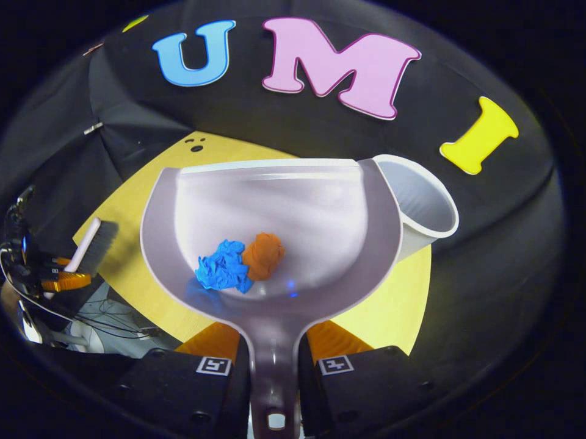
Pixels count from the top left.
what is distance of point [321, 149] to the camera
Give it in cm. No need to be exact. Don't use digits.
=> Sixty centimetres.
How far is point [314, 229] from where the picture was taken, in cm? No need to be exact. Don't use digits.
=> Sixteen centimetres.
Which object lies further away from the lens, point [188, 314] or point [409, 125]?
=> Point [409, 125].
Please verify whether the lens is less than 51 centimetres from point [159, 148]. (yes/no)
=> No.
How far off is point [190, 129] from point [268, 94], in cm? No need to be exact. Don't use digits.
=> Fifty centimetres.
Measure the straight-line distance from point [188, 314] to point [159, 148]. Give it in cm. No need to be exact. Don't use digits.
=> Eighty-four centimetres.
